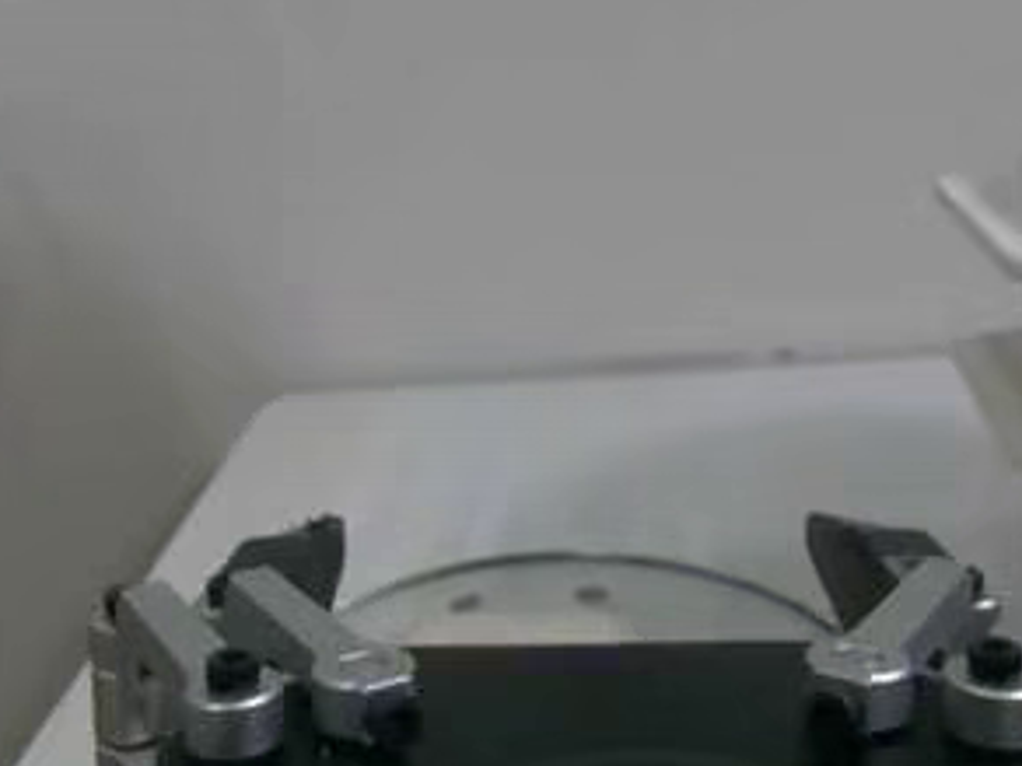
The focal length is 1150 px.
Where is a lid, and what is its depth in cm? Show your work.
Location: (519, 596)
Opposite edges: (362, 601), (782, 596)
Span in pixels = sqrt((782 - 362)**2 + (601 - 596)**2) = 420 px
True span ~ 18.2 cm
Distance = focal length * true span / span in pixels = 1150 * 18.2 / 420 = 49.8 cm
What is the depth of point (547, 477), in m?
0.602
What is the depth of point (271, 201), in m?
0.710
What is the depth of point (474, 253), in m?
0.706
